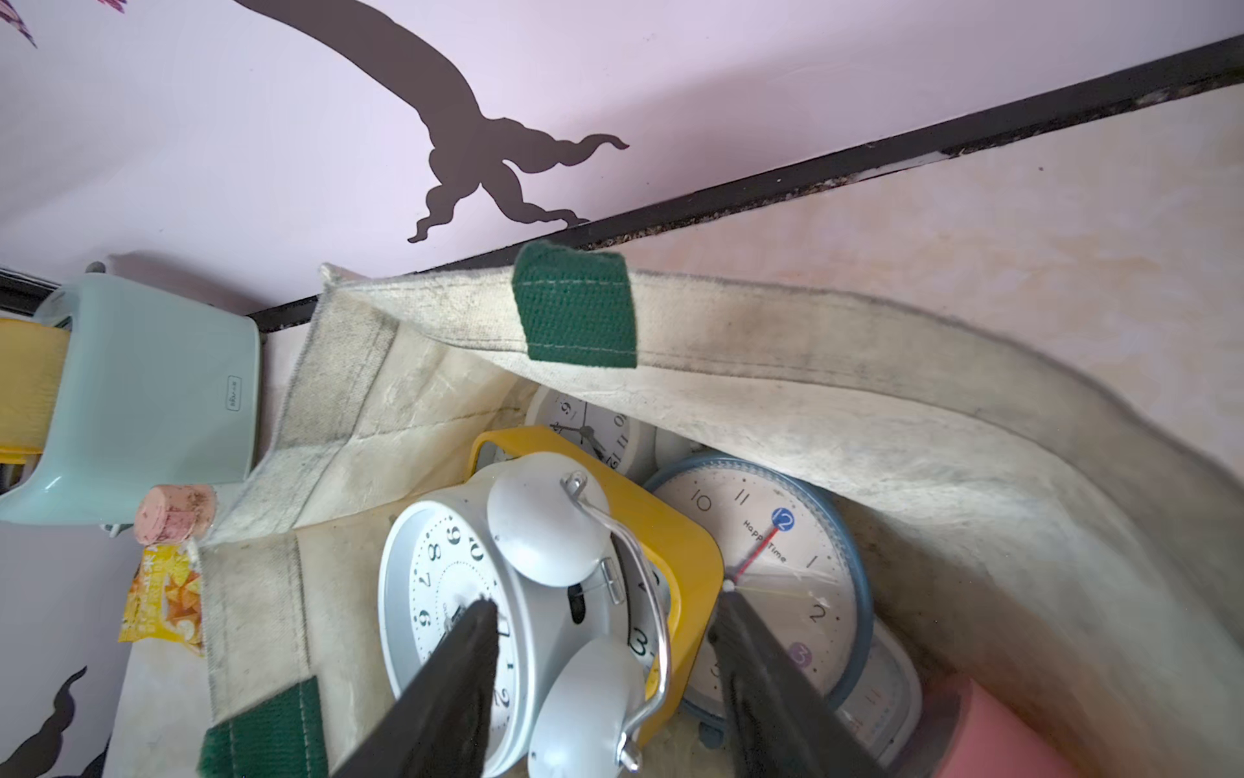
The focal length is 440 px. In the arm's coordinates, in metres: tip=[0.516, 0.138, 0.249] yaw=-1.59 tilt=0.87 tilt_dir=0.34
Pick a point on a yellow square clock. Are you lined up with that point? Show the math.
Yellow square clock: at (672, 533)
Spot straight below the gripper: (709, 579)
Gap right in the picture: about -0.015 m
Gap up in the picture: about 0.020 m
Picture right, in the arm's axes = (cos(yaw), sin(yaw)) = (cos(-1.59), sin(-1.59)) = (-0.019, -1.000)
Picture up, in the arm's axes = (-sin(yaw), cos(yaw)) = (1.000, -0.019)
Move = gap right * picture right + gap up * picture up = -0.015 * (-0.019, -1.000) + 0.020 * (1.000, -0.019) = (0.020, 0.015) m
Target = tip + move = (0.516, 0.138) + (0.020, 0.015) = (0.536, 0.153) m
Distance to move = sqrt(0.020^2 + 0.015^2) = 0.025 m
Lined up (within 0.02 m)? 0.025 >= 0.02, so no
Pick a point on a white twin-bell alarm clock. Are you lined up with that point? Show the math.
White twin-bell alarm clock: at (539, 607)
Spot straight below the gripper: (709, 579)
Gap right in the picture: about -0.050 m
Gap up in the picture: about -0.006 m
Picture right, in the arm's axes = (cos(yaw), sin(yaw)) = (cos(-1.59), sin(-1.59)) = (-0.019, -1.000)
Picture up, in the arm's axes = (-sin(yaw), cos(yaw)) = (1.000, -0.019)
Move = gap right * picture right + gap up * picture up = -0.050 * (-0.019, -1.000) + (-0.006) * (1.000, -0.019) = (-0.005, 0.050) m
Target = tip + move = (0.516, 0.138) + (-0.005, 0.050) = (0.511, 0.188) m
Distance to move = sqrt((-0.005)^2 + 0.050^2) = 0.050 m
Lined up (within 0.02 m)? 0.050 >= 0.02, so no
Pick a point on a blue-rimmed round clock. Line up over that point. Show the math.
Blue-rimmed round clock: at (788, 559)
Spot straight below the gripper: (709, 579)
Gap right in the picture: about 0.036 m
Gap up in the picture: about 0.009 m
Picture right, in the arm's axes = (cos(yaw), sin(yaw)) = (cos(-1.59), sin(-1.59)) = (-0.019, -1.000)
Picture up, in the arm's axes = (-sin(yaw), cos(yaw)) = (1.000, -0.019)
Move = gap right * picture right + gap up * picture up = 0.036 * (-0.019, -1.000) + 0.009 * (1.000, -0.019) = (0.008, -0.036) m
Target = tip + move = (0.516, 0.138) + (0.008, -0.036) = (0.524, 0.102) m
Distance to move = sqrt(0.008^2 + (-0.036)^2) = 0.037 m
Lined up to begin with (within 0.02 m)? 0.037 >= 0.02, so no
